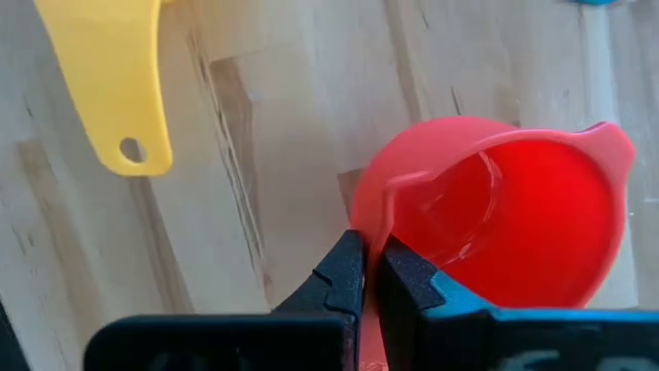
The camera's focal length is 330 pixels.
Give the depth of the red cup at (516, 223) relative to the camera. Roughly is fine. Maybe 131 mm.
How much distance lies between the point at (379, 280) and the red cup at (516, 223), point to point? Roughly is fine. Best guess: 74 mm.
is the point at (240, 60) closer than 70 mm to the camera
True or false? False
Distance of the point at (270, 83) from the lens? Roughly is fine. Looks like 152 mm.
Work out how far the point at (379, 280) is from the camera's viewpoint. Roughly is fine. Its depth is about 87 mm.
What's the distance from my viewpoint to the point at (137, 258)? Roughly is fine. 166 mm from the camera.
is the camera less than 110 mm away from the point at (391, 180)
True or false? True
